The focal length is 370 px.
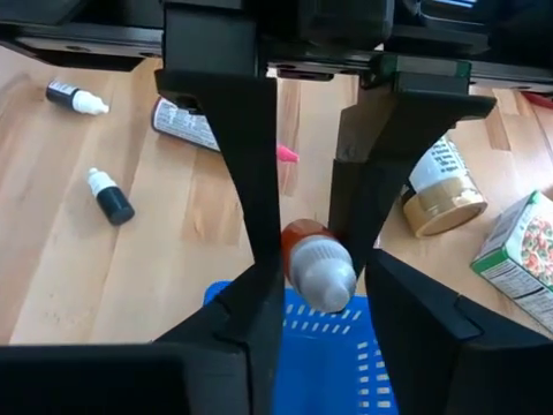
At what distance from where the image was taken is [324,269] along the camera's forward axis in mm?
91

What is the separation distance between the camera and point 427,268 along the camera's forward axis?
29.3cm

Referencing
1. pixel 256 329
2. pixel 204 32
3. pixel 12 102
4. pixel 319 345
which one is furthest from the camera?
pixel 12 102

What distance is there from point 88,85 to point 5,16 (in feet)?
0.94

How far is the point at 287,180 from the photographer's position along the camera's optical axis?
318 mm

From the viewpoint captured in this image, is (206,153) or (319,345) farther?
(206,153)

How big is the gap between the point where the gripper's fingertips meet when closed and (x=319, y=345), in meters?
0.17

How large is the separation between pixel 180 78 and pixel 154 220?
21.4 centimetres

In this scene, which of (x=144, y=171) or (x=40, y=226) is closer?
(x=40, y=226)

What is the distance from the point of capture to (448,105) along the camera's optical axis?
0.09 meters

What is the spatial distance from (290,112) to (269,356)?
0.30 meters

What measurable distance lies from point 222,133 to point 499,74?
88 mm

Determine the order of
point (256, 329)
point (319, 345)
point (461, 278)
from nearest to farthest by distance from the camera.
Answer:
1. point (256, 329)
2. point (319, 345)
3. point (461, 278)

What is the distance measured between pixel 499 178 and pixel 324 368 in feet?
0.81

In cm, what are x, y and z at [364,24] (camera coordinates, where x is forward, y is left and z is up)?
(7.9, -1.9, 3.9)

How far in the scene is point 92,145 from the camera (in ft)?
1.02

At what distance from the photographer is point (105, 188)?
0.904 feet

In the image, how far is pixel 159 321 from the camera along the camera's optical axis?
0.25 m

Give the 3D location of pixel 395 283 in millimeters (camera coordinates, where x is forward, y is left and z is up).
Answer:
(81, -26, -16)

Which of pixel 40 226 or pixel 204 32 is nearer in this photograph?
pixel 204 32

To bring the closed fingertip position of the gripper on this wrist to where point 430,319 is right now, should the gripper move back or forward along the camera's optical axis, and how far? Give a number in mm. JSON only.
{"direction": "back", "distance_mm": 43}

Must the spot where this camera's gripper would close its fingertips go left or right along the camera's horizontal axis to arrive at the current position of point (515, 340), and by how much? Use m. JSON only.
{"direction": "right", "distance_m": 0.020}

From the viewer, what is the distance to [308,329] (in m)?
0.25

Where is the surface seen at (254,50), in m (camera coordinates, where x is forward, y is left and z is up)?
(0.092, 0.005, 0.039)

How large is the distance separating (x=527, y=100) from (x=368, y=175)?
1.342ft

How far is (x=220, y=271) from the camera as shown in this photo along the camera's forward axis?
274mm

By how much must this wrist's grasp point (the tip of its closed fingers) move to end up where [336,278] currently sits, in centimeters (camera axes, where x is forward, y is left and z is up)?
(-1.9, 0.2, 0.1)
